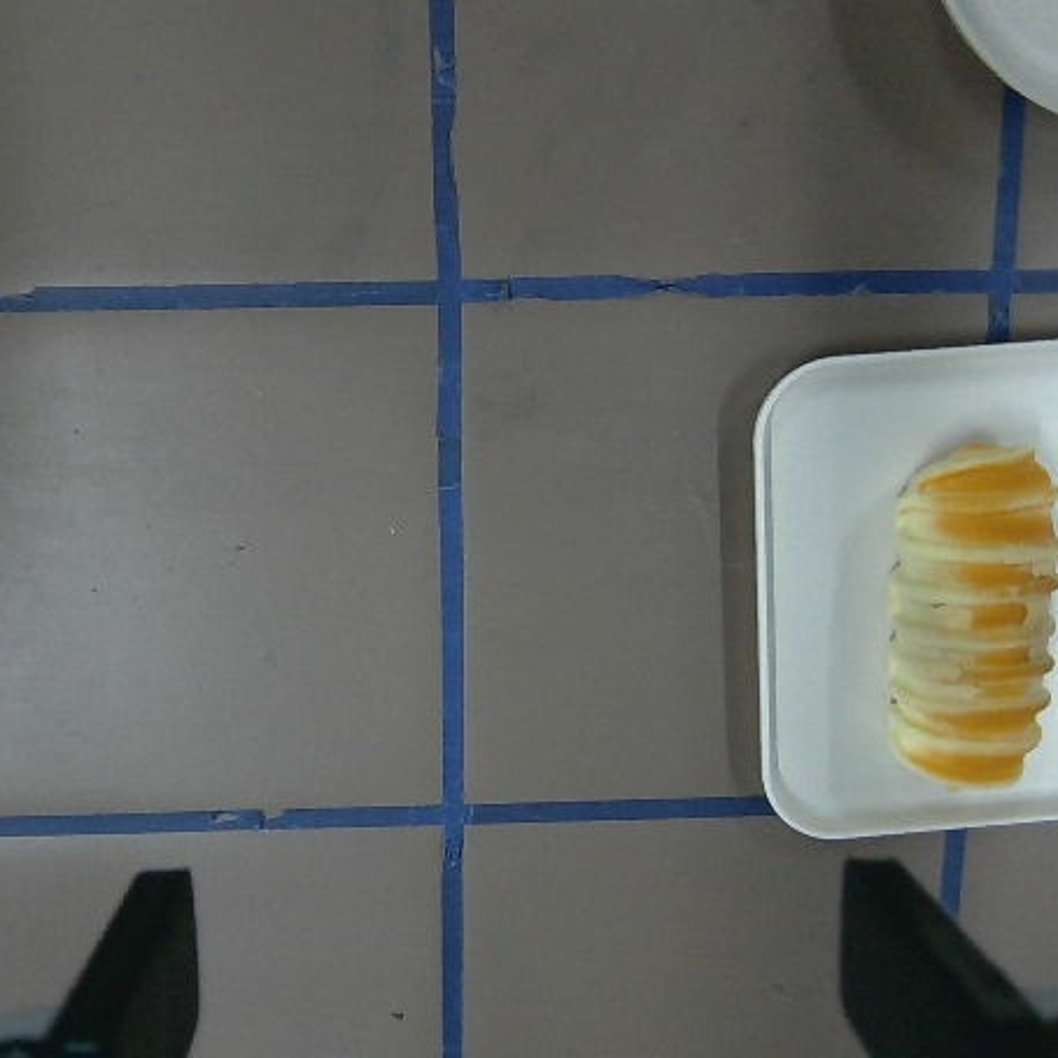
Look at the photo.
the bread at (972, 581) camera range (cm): 44.6
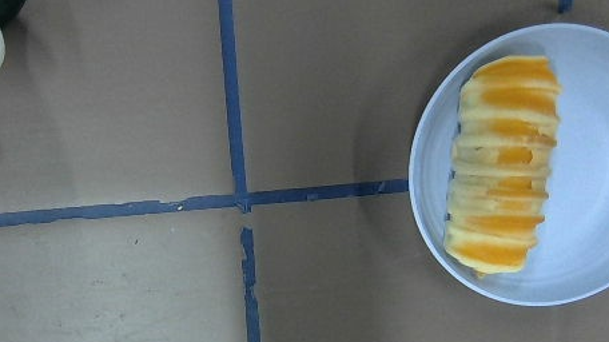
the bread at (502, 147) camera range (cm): 42.1
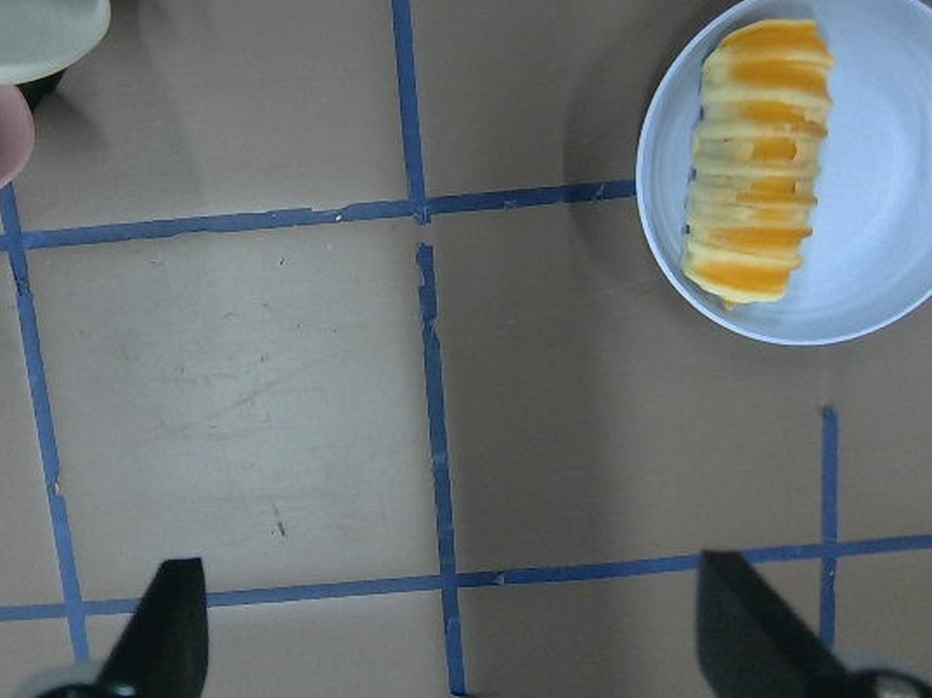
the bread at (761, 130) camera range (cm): 41.8
